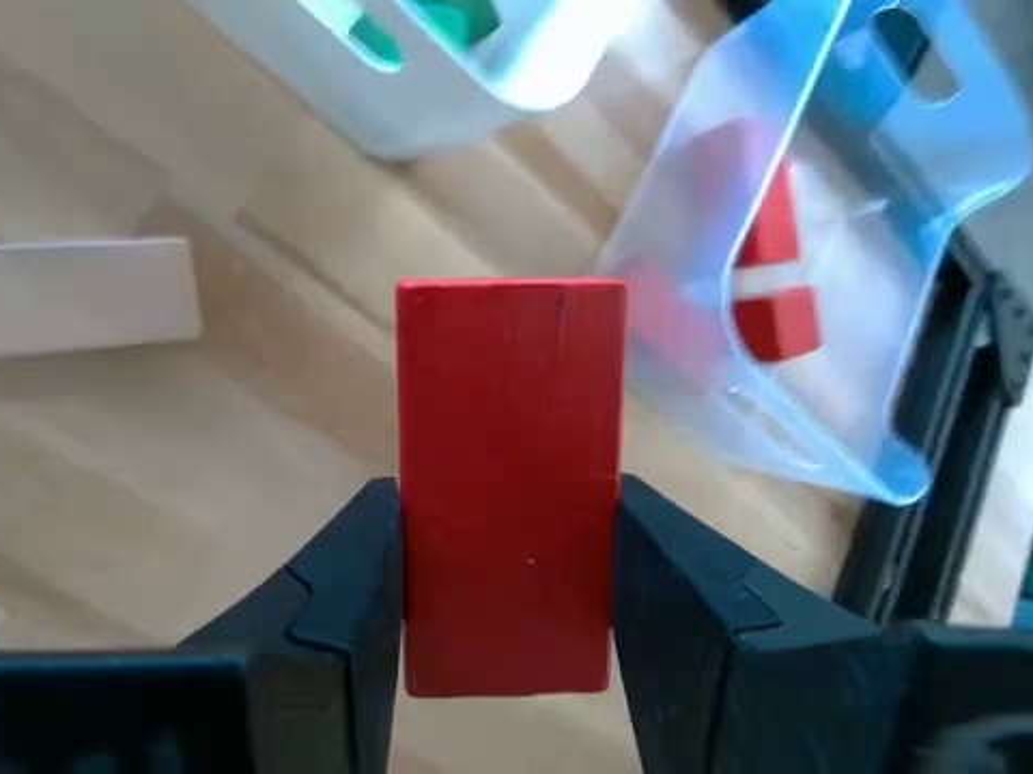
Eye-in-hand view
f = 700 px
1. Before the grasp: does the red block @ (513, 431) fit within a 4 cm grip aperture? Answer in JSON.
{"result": true}
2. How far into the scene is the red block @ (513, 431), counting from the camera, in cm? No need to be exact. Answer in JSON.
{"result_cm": 9}
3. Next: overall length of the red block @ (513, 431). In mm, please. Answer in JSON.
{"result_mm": 58}
